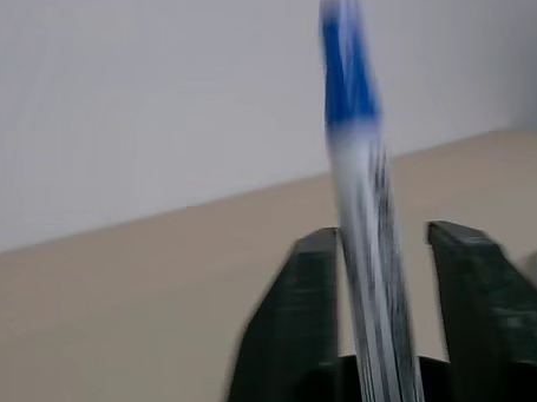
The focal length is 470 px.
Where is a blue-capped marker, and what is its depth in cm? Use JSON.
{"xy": [388, 363], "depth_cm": 10.3}
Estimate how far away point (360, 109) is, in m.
0.107
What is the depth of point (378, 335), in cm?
10.4
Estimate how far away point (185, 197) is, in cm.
59.5
